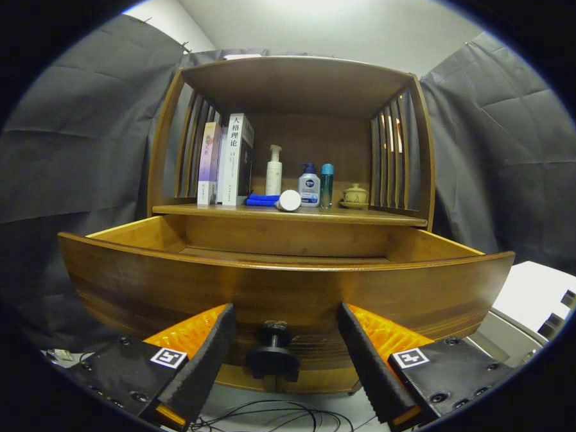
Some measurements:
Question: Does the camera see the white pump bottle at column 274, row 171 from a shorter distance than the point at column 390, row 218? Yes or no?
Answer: no

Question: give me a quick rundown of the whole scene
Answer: A wooden cabinet with a curved-front drawer pulled open faces the camera, with a shelf of books, bottles and a small lidded pot above it. Dark sheets hang on both sides, and two gripper fingers with orange inner parts reach in from the bottom. Some black cables lie on the floor below.

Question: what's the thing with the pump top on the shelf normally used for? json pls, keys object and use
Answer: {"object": "white pump bottle", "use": "dispensing a liquid or foam, such as soap, by pressing the top"}

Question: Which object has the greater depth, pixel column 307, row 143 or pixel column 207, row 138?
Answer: pixel column 307, row 143

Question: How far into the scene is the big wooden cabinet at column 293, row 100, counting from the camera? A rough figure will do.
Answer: 55 centimeters

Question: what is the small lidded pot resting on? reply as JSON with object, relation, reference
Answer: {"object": "small lidded pot", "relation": "on", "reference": "wooden shelf"}

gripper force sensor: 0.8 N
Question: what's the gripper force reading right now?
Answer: The gripper force sensor reads 0.8 N.

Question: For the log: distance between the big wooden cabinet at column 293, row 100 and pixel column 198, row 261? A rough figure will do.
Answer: 61 centimeters

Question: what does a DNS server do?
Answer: A DNS server translates domain names into IP addresses so computers can find each other on a network.

